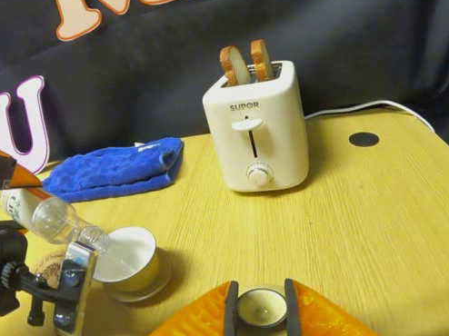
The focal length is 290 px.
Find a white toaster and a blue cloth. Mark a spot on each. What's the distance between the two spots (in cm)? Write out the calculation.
White toaster: at (254, 114), depth ≈ 35.5 cm
Blue cloth: at (113, 171), depth ≈ 53.8 cm
Offset across the image ≈ 30.6 cm
Depth offset = 53.8 - 35.5 = 18.3 cm
Straight-line distance = sqrt(offset across the image^2 + depth offset^2) = sqrt(30.6^2 + 18.3^2) = 35.7 cm
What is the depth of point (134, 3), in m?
0.50
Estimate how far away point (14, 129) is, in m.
0.68
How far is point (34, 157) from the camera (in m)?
0.68
